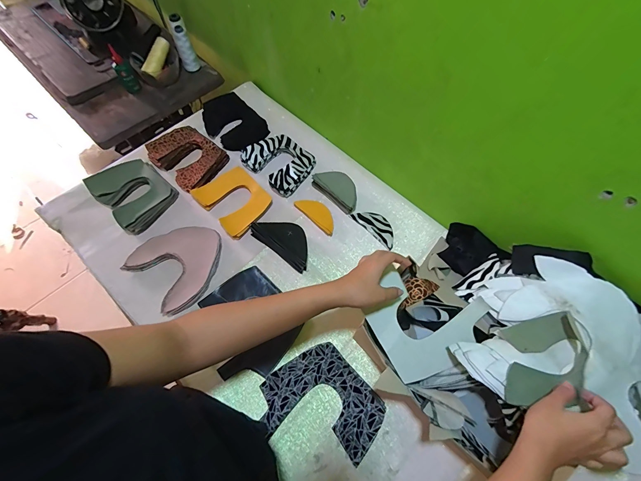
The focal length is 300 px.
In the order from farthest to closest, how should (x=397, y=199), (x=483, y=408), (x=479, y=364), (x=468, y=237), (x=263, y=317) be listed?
(x=397, y=199) > (x=468, y=237) > (x=483, y=408) > (x=479, y=364) > (x=263, y=317)

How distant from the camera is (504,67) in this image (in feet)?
1.420

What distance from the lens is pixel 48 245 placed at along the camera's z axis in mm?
1485

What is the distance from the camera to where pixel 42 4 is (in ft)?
3.269

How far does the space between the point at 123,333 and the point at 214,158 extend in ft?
1.703

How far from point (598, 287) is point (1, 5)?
1.846 meters

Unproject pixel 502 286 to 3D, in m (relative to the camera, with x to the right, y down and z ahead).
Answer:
(0.312, 0.078, 0.519)

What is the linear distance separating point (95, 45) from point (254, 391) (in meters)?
1.033

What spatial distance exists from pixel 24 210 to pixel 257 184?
1.633 metres

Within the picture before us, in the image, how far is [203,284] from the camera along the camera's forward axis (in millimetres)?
599

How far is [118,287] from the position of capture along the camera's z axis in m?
0.617

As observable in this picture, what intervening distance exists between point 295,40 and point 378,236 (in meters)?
0.471

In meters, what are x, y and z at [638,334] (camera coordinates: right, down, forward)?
(0.477, 0.141, 0.455)

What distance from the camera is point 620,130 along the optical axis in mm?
381

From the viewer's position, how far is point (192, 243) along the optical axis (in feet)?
2.091

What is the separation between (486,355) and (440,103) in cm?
40.9

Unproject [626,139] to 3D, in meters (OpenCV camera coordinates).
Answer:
(0.384, -0.127, 0.380)

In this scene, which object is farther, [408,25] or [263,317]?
[408,25]

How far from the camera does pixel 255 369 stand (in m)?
0.543

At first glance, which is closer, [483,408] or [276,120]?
[483,408]

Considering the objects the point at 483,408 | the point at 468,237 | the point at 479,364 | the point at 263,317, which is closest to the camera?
the point at 263,317

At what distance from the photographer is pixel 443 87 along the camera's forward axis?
0.498 m

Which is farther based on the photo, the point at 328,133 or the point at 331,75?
the point at 328,133
